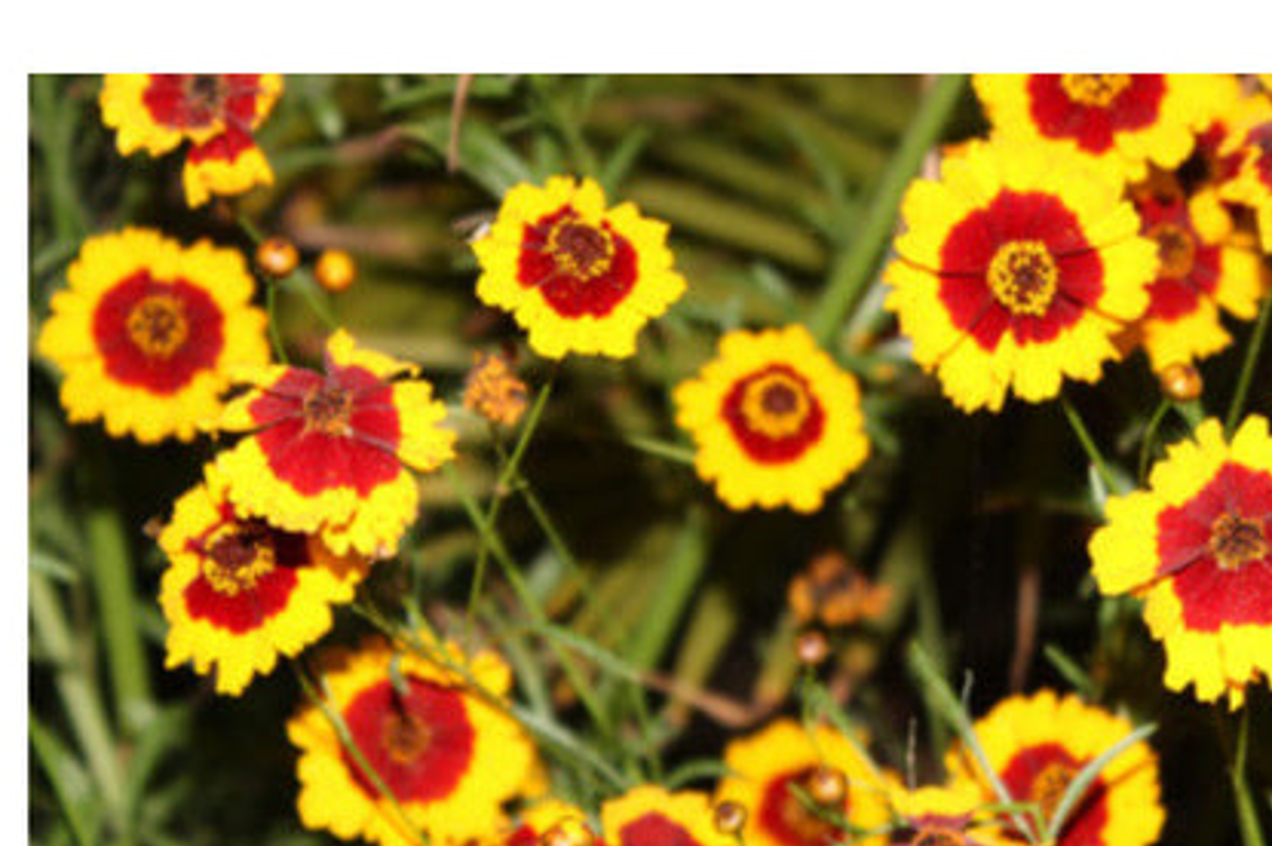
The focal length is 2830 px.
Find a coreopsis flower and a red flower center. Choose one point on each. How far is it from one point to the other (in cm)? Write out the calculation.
Coreopsis flower: at (1227, 556), depth: about 37.2 cm
Red flower center: at (1236, 550), depth: about 37.2 cm
Gap in the image plane: about 0.1 cm
Depth gap = 37.2 - 37.2 = 0.0 cm
Straight-line distance = sqrt(gap in the image plane^2 + depth gap^2) = sqrt(0.1^2 + 0.0^2) = 0.1 cm
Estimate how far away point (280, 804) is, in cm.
47.7
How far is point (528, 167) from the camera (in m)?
0.444
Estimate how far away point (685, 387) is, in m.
0.424
